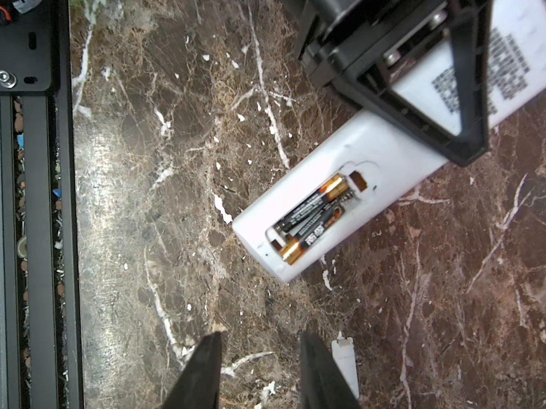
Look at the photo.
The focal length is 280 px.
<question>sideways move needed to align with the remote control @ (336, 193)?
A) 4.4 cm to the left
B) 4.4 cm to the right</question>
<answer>B</answer>
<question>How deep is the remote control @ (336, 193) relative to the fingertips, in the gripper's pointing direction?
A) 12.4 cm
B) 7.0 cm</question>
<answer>B</answer>
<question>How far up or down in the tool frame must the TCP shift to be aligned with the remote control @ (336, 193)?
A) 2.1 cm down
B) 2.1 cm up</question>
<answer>B</answer>
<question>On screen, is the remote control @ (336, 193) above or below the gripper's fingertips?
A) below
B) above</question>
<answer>B</answer>
